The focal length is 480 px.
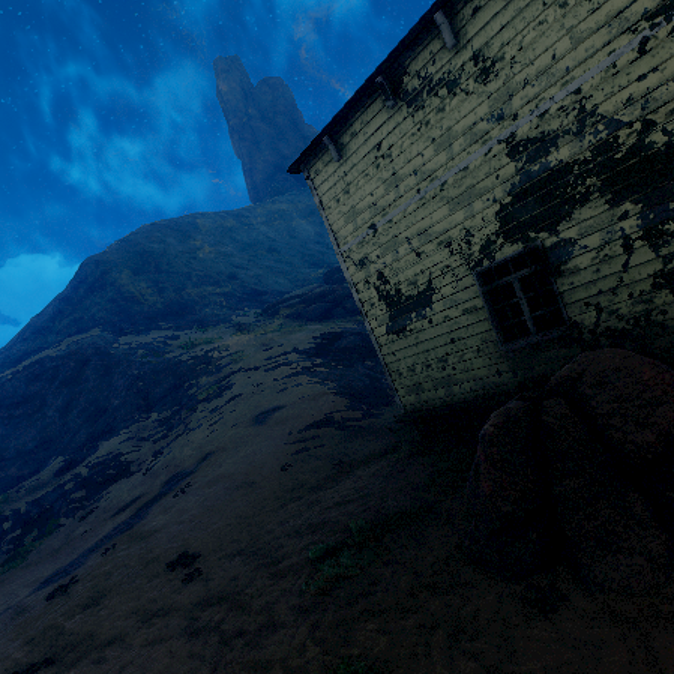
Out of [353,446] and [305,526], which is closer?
[305,526]

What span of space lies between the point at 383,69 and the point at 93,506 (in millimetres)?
19868

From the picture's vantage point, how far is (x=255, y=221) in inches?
2691

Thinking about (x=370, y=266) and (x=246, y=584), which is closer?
(x=246, y=584)

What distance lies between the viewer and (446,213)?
868 cm

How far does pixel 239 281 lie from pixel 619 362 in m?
45.2

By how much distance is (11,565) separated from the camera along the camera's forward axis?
18.5m

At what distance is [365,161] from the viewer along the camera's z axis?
388 inches

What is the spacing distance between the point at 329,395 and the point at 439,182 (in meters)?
11.8

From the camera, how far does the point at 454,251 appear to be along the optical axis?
28.8 ft

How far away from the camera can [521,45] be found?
6.96 m

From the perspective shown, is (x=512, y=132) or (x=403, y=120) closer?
(x=512, y=132)

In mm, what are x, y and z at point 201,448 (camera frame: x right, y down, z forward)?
(-5141, 4367, 18757)

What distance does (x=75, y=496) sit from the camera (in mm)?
21820

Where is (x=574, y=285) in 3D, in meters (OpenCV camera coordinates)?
(3.66, -0.77, 7.19)

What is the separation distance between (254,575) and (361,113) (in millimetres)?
8610

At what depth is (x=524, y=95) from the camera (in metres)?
7.10

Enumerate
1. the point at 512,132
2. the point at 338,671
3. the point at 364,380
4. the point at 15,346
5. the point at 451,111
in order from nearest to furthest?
the point at 338,671 → the point at 512,132 → the point at 451,111 → the point at 364,380 → the point at 15,346

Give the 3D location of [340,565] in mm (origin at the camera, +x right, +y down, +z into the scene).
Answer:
(53, 3439, 6908)

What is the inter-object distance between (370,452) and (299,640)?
803 centimetres

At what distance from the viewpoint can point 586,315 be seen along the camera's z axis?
23.5 ft

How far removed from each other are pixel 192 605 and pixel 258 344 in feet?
69.9

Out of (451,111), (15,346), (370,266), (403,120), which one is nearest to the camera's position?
(451,111)
